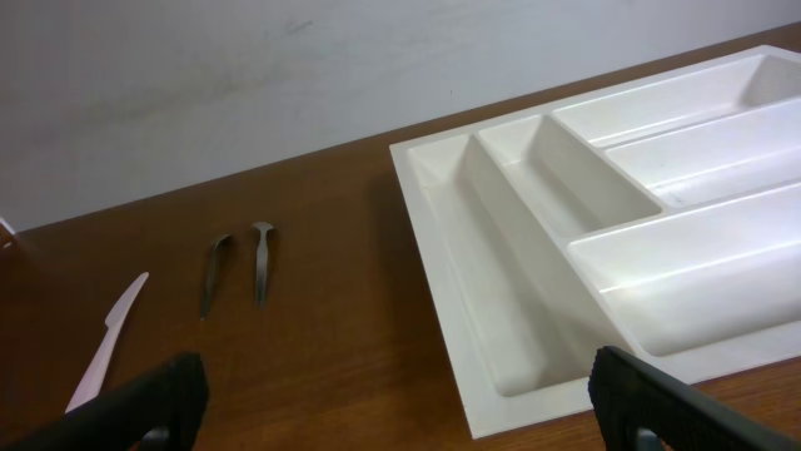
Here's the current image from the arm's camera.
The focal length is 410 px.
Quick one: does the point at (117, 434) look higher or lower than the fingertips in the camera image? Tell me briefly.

The point at (117, 434) is lower in the camera image.

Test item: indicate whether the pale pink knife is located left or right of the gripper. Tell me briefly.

Left, as far as I can tell.

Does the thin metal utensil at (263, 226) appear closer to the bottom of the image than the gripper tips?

No.

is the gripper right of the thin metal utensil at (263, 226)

Yes.

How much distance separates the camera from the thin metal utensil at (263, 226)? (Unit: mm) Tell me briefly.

Somewhere near 472 mm.

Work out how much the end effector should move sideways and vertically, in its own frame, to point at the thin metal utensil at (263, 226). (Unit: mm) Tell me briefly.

Move 162 mm left and 135 mm down.

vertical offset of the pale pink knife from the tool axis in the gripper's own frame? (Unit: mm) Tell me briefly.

Roughly 195 mm down.

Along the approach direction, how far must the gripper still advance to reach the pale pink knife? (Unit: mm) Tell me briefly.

About 167 mm along the axis.

